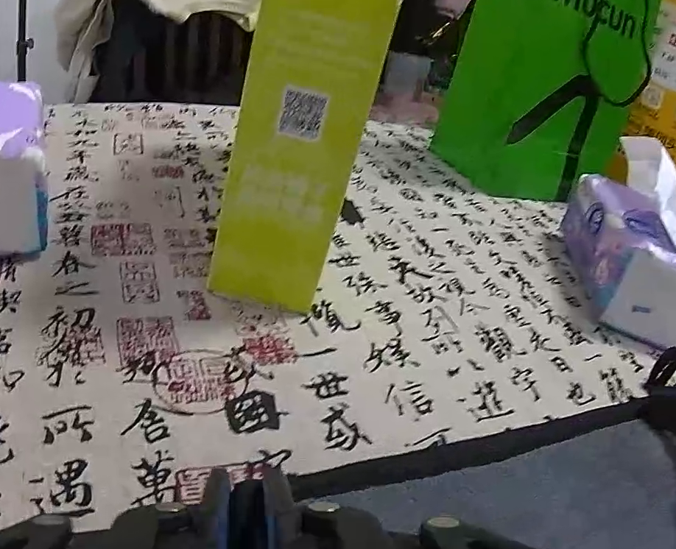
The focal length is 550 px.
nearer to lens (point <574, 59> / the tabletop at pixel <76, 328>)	The tabletop at pixel <76, 328>.
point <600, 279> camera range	33.8 cm.
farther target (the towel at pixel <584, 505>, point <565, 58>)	Point <565, 58>.
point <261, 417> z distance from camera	20.0 cm.
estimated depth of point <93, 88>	103.8 cm.
